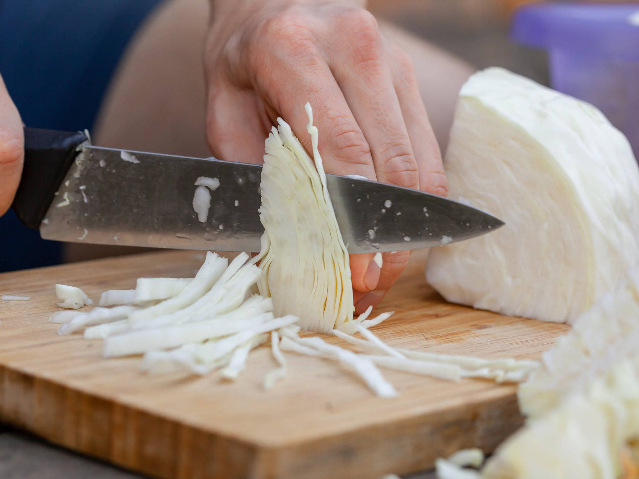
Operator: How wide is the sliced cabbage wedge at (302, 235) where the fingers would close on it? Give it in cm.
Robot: 3.2 cm.
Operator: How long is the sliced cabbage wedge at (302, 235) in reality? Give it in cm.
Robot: 9.0 cm.
